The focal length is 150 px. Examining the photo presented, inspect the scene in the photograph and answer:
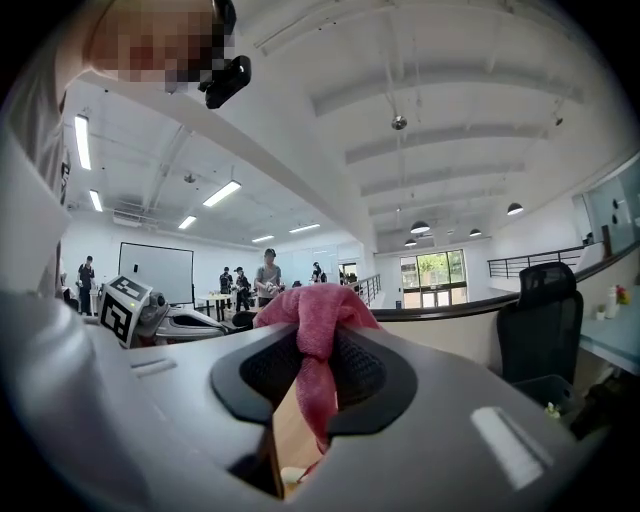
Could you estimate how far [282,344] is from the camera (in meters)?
0.077

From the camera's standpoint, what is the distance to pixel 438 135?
2184 millimetres

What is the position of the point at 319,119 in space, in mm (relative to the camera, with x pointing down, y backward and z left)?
(-2094, -1975, -7)

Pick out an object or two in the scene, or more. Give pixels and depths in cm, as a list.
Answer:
- cloth [318, 373]: 8.3 cm

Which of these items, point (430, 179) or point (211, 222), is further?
point (211, 222)

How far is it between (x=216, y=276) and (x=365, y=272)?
17.895 ft

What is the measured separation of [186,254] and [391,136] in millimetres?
4408

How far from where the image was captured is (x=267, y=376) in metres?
0.063

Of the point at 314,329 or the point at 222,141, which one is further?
the point at 222,141

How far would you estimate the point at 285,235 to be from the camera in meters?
6.310

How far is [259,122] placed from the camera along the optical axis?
94.8cm

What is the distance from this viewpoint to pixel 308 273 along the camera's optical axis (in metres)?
5.829

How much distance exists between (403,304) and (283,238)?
230.37 inches

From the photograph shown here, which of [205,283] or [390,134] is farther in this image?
[205,283]

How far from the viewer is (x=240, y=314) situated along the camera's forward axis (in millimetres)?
862

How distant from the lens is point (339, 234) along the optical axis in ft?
18.760

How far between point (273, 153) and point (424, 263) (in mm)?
6713

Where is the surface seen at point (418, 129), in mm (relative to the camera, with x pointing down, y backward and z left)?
(-2385, -2178, -1971)
